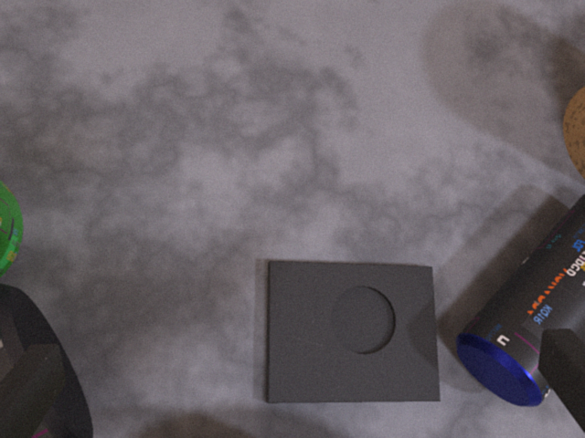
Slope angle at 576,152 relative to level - 89 deg
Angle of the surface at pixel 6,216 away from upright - 0 deg
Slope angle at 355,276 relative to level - 0 deg
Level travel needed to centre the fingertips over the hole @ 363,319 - 3 in
